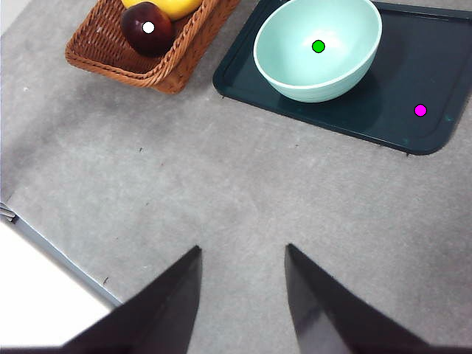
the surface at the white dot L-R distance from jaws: 4.6 inches to the left.
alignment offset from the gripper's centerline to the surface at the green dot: 3.4 inches to the right, 2.9 inches up.
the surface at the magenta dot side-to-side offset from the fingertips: 6.5 inches to the right.
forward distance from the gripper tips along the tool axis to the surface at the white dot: 13.8 inches.
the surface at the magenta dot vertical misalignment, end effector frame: 0.6 inches up.
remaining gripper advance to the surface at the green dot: 11.5 inches.
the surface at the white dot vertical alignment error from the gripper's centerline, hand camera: 3.7 inches up.
